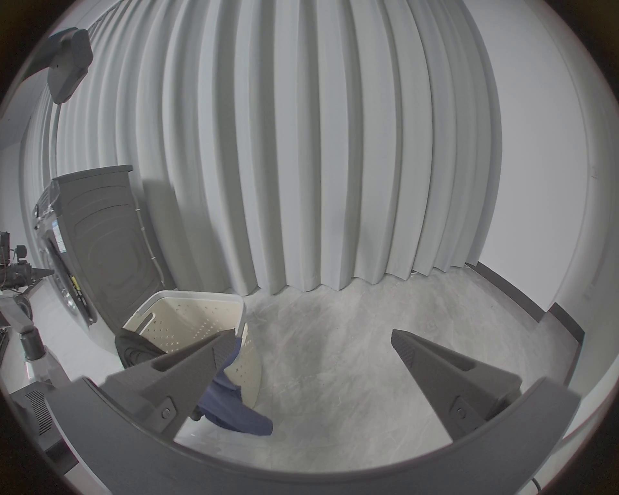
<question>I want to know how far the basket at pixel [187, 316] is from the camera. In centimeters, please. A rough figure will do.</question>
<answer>51 centimeters or so.</answer>
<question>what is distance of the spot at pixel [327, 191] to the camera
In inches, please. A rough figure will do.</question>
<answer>That's 31 inches.</answer>
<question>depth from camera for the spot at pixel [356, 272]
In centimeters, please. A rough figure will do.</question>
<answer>106 centimeters from the camera.</answer>
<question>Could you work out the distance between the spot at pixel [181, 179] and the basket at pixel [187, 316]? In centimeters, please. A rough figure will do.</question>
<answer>The distance is about 62 centimeters.</answer>
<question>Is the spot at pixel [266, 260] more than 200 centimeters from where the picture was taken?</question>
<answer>No.</answer>
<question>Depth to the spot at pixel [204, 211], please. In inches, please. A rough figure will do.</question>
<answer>Estimated at 31 inches.</answer>
